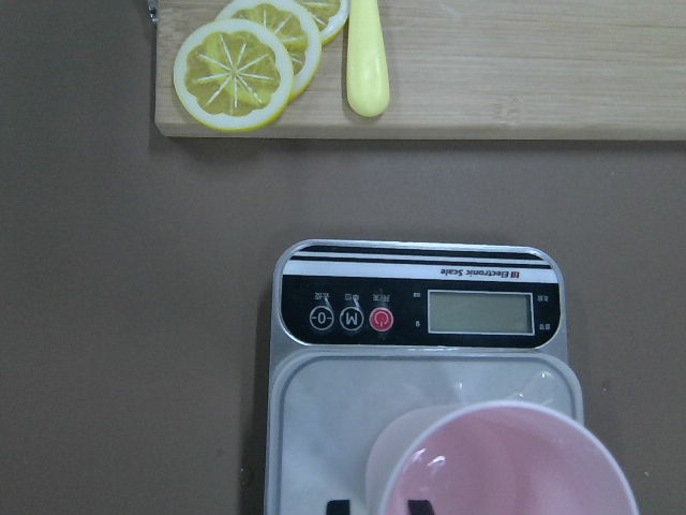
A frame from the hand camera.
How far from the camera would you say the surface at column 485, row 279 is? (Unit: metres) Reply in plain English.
The surface at column 485, row 279 appears at a camera distance of 0.251m.
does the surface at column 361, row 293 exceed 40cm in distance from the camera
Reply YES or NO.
NO
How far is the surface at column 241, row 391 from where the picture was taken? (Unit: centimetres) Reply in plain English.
The depth of the surface at column 241, row 391 is 24.9cm.
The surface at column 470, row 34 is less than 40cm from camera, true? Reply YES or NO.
YES
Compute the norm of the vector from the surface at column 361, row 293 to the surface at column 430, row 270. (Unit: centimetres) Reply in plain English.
Going straight from the surface at column 361, row 293 to the surface at column 430, row 270 covers 3.6cm.
